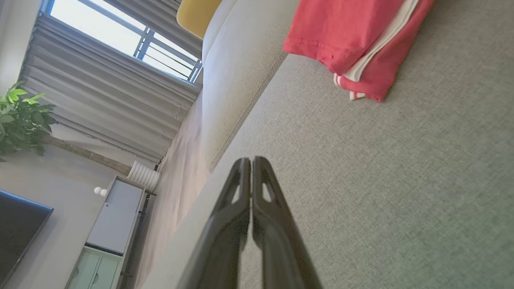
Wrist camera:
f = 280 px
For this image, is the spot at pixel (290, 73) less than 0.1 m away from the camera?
nope
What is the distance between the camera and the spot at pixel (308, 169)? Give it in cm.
Depth: 22.7 cm.
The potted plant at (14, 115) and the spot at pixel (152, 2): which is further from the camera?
My answer is the spot at pixel (152, 2).
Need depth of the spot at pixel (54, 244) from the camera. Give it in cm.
240.6 cm.
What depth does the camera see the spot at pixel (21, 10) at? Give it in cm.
Close to 301.9 cm.
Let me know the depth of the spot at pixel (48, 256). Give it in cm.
It's roughly 229.3 cm from the lens.
